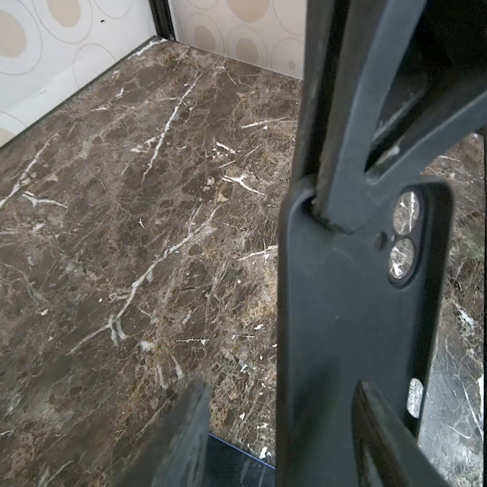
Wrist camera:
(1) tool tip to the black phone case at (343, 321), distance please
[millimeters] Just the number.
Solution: 33
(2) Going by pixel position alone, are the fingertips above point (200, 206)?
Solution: no
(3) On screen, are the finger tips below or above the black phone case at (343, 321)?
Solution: below
